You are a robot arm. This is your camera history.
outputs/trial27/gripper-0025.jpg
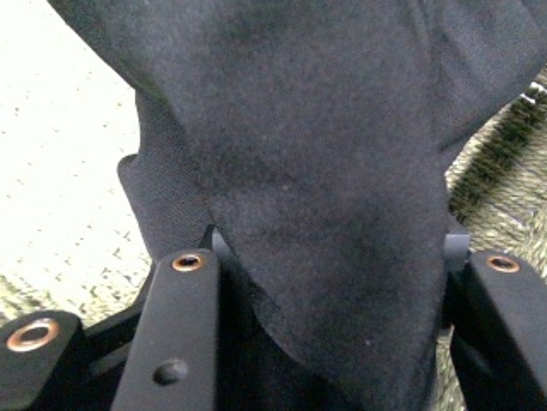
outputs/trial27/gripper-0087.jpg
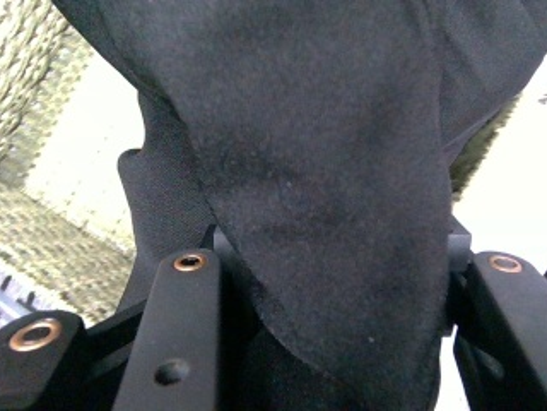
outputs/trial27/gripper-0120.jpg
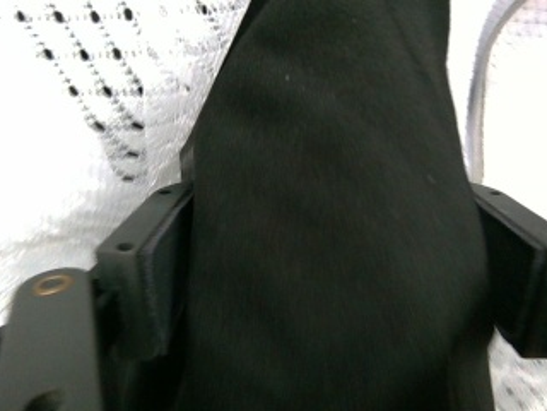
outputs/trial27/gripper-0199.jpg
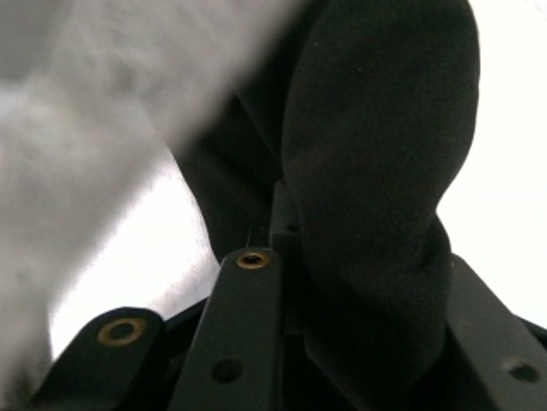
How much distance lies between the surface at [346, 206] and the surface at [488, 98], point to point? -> 10.9 cm
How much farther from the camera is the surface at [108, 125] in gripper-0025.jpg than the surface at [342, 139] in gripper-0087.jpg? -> 15.5 cm
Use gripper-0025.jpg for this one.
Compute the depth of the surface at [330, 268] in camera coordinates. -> 7.3 cm
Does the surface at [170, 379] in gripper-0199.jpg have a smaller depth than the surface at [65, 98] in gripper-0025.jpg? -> yep
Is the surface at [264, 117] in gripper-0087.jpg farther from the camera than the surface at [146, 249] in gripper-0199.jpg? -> nope
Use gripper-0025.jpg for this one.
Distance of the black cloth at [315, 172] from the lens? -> 6.9 cm
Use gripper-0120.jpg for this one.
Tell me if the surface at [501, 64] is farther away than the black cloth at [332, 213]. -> yep
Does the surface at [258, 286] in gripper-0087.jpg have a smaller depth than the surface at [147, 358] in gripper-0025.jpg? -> nope
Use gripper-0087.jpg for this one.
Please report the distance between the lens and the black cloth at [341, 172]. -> 6.8 cm
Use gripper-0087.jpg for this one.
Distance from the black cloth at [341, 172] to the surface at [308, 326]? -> 3.0 cm
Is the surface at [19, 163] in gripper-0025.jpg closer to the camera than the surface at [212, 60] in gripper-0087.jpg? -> nope
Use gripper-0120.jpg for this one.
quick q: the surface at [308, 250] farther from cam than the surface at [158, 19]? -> nope
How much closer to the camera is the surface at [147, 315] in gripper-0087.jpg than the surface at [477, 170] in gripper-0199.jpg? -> 6.1 cm
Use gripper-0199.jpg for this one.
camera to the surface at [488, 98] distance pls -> 13.6 cm
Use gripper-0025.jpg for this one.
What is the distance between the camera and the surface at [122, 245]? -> 22.1 cm
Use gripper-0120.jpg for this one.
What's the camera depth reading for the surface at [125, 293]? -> 7.3 cm
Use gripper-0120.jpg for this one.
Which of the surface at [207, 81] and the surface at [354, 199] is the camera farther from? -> the surface at [207, 81]
